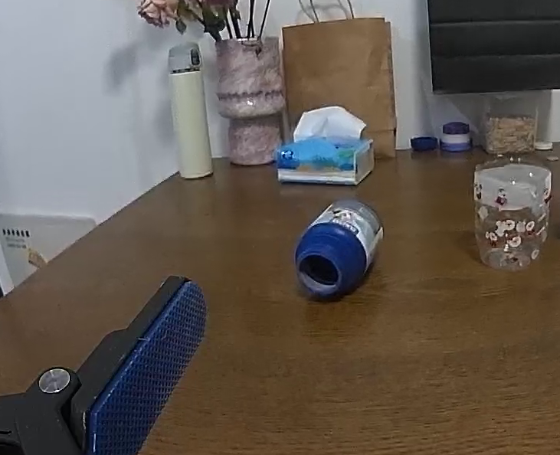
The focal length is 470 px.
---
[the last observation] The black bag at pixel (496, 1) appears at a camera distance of 66.8 cm.
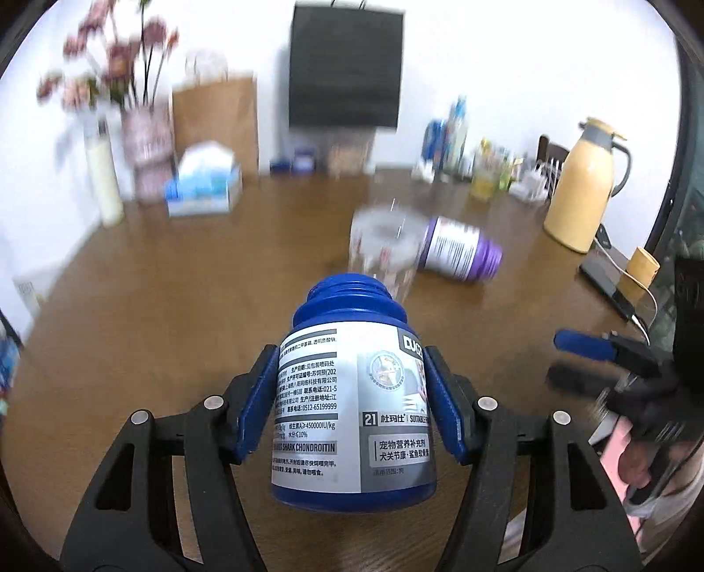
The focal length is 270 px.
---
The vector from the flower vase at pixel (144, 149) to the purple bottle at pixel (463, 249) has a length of 62.8 cm.
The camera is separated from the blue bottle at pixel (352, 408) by 8.0 cm.
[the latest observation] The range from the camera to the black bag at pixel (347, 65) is 43.6 cm.
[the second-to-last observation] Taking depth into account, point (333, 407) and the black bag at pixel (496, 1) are 70.6 cm apart.
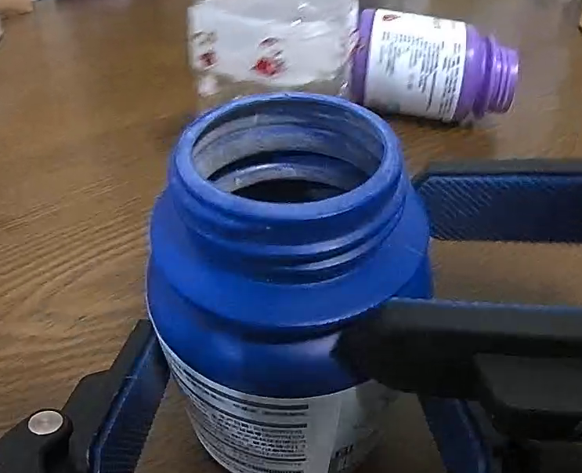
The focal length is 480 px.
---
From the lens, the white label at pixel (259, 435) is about 10.0 cm away.
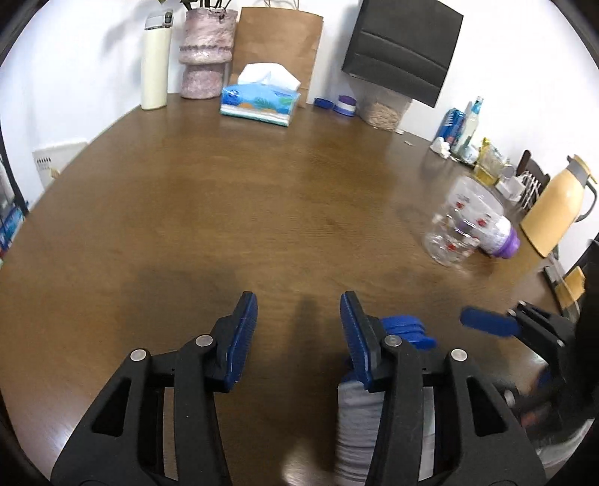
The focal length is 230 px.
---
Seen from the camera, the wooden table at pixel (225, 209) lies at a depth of 20.5 cm.
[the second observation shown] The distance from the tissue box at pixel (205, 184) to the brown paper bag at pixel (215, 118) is 20.7 cm.
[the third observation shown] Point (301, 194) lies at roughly 10.4 cm from the camera.
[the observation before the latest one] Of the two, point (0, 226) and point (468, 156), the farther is point (468, 156).
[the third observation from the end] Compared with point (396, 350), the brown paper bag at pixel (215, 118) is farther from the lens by 38.2 cm.
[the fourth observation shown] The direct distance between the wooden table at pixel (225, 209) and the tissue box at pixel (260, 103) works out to 25.6 cm.
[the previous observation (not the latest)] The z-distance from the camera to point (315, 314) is 7.8 cm.
